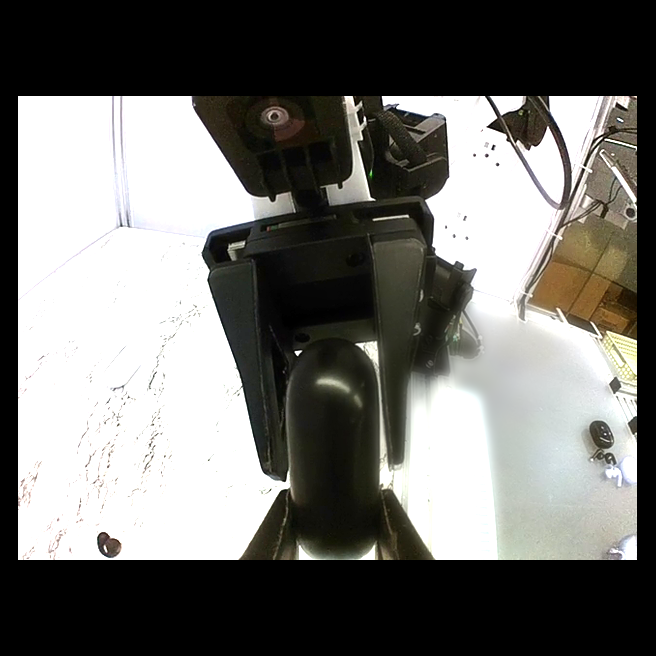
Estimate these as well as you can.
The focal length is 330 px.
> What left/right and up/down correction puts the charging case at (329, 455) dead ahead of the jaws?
Along its own axes, the gripper should go toward the charging case at (329, 455) by 0.2 cm to the left and 3.0 cm up.
